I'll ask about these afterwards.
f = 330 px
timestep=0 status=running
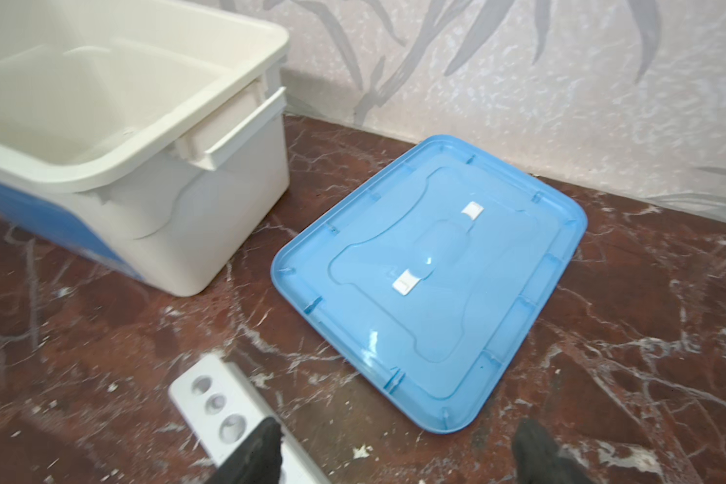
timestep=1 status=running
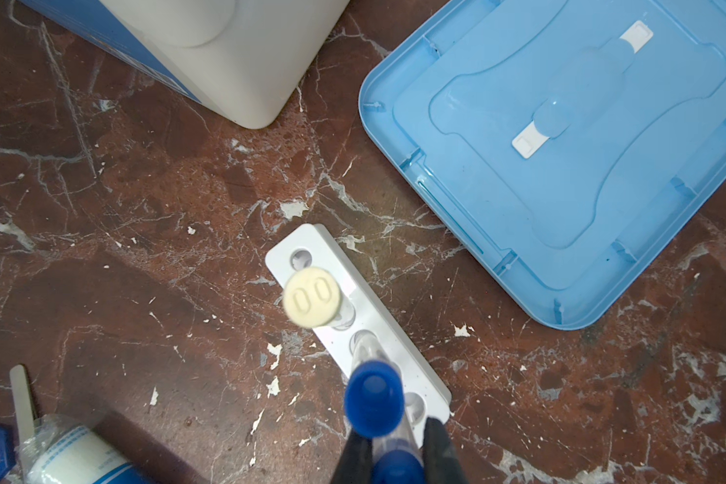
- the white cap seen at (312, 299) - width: 16 millimetres.
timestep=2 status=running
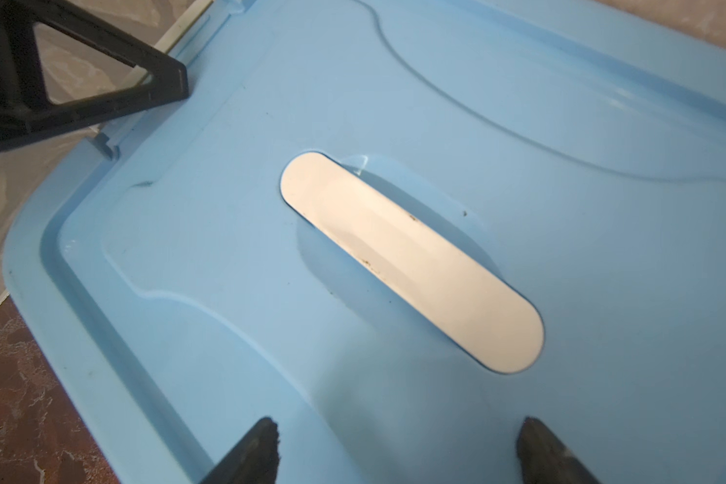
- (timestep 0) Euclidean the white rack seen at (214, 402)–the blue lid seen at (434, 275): 227 millimetres.
